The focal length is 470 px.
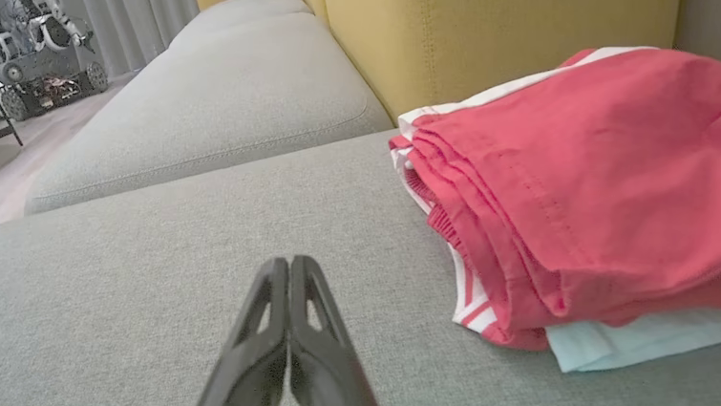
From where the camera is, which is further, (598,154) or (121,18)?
(121,18)

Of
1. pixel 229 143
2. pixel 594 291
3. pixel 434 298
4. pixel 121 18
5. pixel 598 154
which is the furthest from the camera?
pixel 121 18

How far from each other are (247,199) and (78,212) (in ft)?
0.636

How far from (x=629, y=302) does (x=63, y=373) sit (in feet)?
0.868

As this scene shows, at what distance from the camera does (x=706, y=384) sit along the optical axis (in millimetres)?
190

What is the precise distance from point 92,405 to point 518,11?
542mm

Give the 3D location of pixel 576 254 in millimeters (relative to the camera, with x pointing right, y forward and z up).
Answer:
(76, 181, -19)

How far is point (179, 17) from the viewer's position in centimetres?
348.9

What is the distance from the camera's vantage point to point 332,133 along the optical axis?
64.1 centimetres

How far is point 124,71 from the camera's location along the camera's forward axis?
3.549m

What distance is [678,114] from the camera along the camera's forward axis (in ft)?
0.743

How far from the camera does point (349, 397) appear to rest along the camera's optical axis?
6.8 centimetres

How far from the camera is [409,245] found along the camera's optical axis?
27.9cm

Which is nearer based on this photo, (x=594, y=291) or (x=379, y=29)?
(x=594, y=291)

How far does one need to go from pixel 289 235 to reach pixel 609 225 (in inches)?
7.14

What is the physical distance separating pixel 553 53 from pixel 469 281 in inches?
16.65

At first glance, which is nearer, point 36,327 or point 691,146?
point 691,146

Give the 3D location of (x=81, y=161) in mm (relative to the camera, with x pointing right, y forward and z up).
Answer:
(-409, 643, 63)

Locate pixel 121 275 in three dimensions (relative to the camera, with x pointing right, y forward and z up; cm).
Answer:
(-16.0, 29.5, -4.8)

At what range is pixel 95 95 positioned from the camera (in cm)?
303.8

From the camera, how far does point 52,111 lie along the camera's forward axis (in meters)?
2.884

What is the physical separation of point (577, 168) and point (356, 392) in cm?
16.0

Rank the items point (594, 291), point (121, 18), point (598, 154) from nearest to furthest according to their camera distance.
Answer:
point (594, 291), point (598, 154), point (121, 18)
